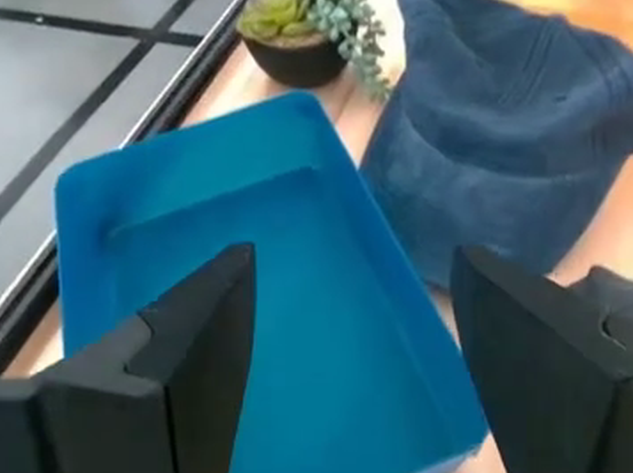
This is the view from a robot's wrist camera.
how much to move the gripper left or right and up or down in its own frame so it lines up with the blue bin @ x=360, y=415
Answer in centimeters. Shift 2 cm right and 18 cm down.
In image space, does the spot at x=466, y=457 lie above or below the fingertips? The spot at x=466, y=457 appears below the fingertips in the image.
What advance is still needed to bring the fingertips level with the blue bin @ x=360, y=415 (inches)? Something like 6 in.
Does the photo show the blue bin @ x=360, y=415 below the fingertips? Yes.
